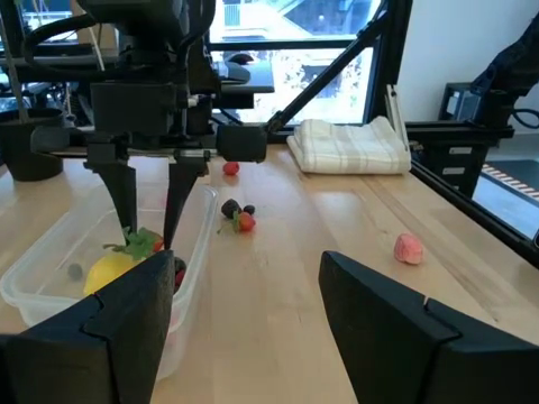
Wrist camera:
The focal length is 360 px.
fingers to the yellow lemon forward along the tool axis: 17.2 centimeters.
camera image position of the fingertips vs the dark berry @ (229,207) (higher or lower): Lower.
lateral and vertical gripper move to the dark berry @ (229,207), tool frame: Right 0.5 centimeters, down 10.1 centimeters.
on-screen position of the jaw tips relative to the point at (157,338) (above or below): Above.
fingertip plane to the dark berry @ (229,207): 32.9 centimeters.
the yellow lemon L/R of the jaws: Left.
